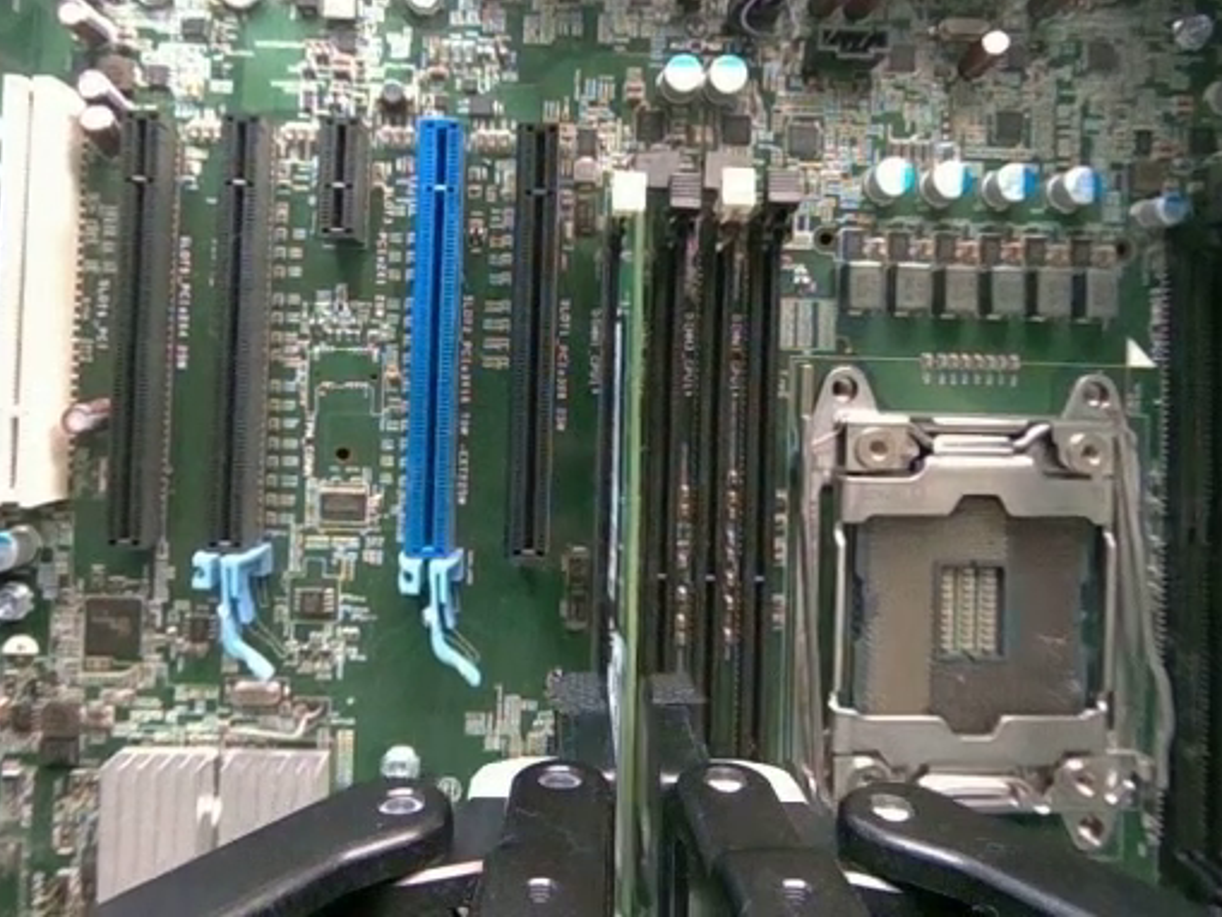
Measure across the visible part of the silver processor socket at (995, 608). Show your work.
Real span ≈ 7.8 cm
Endpoints: (794, 601), (1154, 615)
Apparent span = sqrt((1154 - 794)^2 + (615 - 601)^2) = 360 px
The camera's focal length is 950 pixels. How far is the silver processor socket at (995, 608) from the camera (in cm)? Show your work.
Distance = focal length * real span / apparent span = 950 * 7.8 / 360 = 20.6 cm
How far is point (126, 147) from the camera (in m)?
0.192
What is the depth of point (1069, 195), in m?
0.201
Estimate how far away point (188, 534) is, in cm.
20.0
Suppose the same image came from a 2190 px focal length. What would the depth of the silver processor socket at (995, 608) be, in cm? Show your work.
Distance = focal length * real span / apparent span = 2190 * 7.8 / 360 = 47.5 cm
